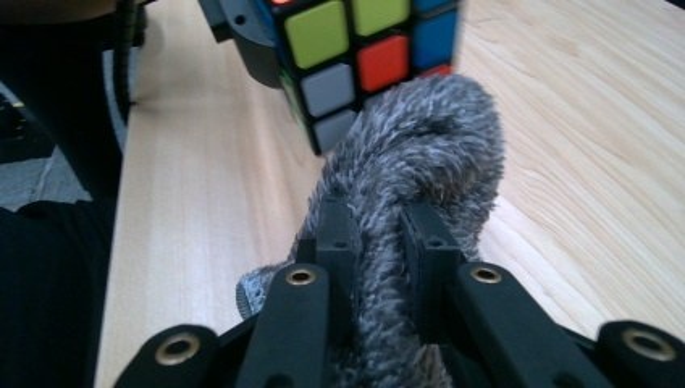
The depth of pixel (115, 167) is 43 centimetres.
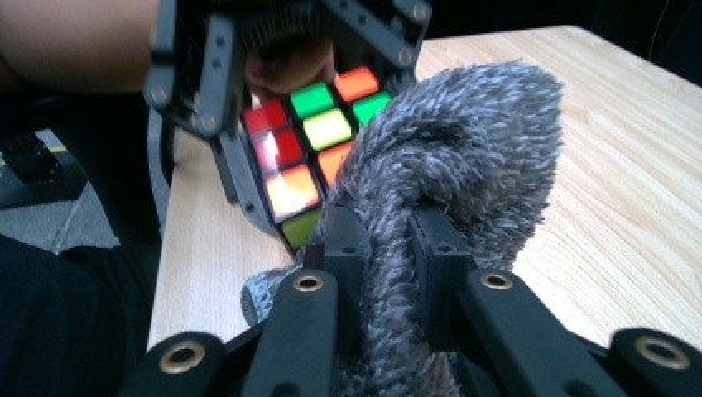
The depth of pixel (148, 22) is 26 centimetres.
